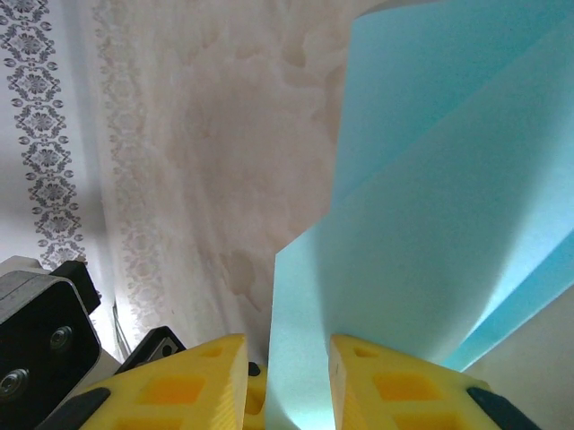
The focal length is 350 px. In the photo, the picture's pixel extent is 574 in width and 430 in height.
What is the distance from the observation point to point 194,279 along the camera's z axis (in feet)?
0.806

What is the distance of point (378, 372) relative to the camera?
0.070 m

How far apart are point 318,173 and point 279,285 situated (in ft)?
0.141

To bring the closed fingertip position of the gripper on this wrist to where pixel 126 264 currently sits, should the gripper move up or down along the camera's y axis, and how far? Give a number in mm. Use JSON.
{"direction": "down", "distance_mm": 31}

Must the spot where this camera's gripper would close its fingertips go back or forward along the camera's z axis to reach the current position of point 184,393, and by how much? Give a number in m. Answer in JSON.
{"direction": "back", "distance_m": 0.021}

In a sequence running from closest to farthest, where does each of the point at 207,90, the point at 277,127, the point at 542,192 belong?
the point at 542,192, the point at 277,127, the point at 207,90

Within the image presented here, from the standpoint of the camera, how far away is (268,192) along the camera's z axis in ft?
0.479

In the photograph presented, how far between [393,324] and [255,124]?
99 millimetres

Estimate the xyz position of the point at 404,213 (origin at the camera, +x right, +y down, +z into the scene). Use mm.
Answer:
(24, -1, 74)

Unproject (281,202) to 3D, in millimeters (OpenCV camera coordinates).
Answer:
(-2, -7, 139)

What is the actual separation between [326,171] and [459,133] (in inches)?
2.10

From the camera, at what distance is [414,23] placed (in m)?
0.079

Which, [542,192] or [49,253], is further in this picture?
[49,253]

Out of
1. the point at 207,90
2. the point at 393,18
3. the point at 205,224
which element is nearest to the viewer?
the point at 393,18

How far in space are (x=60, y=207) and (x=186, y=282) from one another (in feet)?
1.614

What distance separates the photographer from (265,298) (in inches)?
6.39

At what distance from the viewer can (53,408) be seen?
12.2 centimetres

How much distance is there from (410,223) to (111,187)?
0.507 m

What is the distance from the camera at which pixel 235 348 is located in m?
0.080

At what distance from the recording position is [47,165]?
59.8cm

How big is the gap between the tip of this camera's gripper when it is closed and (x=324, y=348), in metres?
0.009

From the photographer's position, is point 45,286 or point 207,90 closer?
point 45,286

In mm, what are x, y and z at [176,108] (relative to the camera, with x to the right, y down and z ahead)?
(-71, -71, 226)

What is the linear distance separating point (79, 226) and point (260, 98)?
627 mm

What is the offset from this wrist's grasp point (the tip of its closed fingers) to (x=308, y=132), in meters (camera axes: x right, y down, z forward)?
(0.007, -0.064, 0.025)

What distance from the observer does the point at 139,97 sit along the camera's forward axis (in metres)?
0.299

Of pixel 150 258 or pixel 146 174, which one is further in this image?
pixel 150 258
